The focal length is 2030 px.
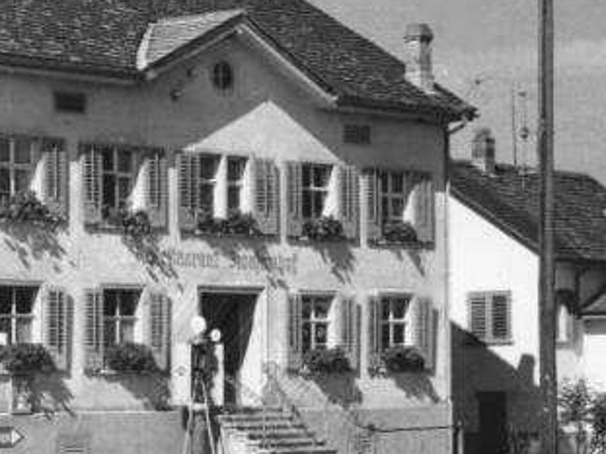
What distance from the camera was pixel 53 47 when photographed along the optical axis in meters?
36.6

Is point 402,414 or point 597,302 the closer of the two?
point 402,414

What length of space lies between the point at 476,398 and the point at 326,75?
1111 cm

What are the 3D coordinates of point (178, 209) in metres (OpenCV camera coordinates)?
(-2.35, -0.33, 38.27)

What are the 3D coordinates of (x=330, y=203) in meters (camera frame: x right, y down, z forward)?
(0.55, -0.47, 41.28)

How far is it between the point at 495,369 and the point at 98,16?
51.4ft

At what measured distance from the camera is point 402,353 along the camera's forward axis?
41586 mm

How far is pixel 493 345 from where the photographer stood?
50.6 metres

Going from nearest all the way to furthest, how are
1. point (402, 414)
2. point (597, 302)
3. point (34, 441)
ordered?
point (34, 441) < point (402, 414) < point (597, 302)

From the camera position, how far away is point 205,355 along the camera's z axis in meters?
38.7

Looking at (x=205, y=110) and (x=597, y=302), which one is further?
(x=597, y=302)

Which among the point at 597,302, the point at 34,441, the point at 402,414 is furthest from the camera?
the point at 597,302

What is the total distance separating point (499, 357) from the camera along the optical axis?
50166 millimetres

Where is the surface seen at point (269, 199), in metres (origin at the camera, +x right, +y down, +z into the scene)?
(-0.65, -0.54, 39.95)

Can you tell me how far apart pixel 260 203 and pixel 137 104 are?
11.3 feet

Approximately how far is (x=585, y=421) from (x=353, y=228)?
8120 mm

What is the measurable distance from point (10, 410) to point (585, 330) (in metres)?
19.7

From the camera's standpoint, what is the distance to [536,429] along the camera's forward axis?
48.1 meters

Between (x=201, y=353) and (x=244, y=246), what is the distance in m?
2.30

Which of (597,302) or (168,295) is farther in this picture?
(597,302)

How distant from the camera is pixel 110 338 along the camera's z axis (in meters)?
37.1

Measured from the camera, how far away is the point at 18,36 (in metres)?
36.4

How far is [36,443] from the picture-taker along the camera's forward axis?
35.3 meters
